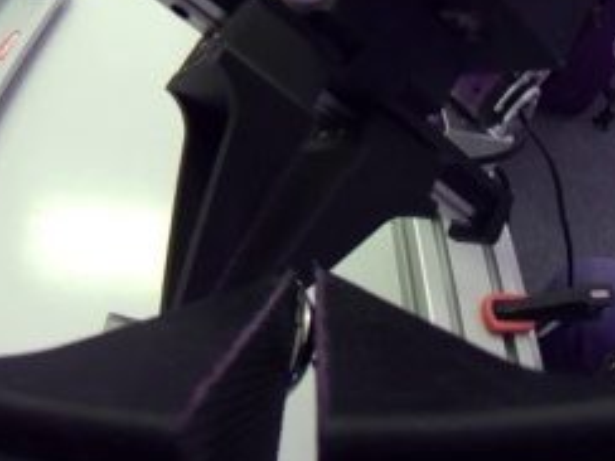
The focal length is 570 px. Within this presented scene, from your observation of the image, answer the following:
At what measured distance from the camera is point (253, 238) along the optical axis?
0.150 metres

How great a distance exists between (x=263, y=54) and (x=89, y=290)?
27.9 cm

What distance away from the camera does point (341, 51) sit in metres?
0.147

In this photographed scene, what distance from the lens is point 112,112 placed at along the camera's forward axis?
44.8cm

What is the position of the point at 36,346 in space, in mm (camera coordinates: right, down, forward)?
(-172, 79, 333)

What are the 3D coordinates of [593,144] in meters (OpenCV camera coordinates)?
(0.992, -0.270, 1.792)

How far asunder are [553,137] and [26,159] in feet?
5.613

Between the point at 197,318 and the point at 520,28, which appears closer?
the point at 197,318

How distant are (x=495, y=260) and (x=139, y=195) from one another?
0.892ft

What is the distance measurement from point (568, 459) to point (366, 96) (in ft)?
0.409

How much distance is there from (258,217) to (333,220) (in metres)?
0.021

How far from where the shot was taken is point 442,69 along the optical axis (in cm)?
14.7

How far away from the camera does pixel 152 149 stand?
0.439m

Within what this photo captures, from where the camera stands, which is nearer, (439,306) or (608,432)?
(608,432)

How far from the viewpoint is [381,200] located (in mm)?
159

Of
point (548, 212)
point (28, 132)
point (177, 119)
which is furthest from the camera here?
point (548, 212)

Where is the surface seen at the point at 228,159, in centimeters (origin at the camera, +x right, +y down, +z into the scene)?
(-1.9, -1.7, 13.7)

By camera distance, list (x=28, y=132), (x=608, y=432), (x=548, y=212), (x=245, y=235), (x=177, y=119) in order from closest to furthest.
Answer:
(x=608, y=432)
(x=245, y=235)
(x=28, y=132)
(x=177, y=119)
(x=548, y=212)

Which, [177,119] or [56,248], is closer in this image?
[56,248]

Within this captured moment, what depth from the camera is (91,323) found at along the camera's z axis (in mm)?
353

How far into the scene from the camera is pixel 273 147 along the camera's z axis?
13.9 centimetres

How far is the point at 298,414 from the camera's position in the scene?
35.8cm

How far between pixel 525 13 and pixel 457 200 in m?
0.088
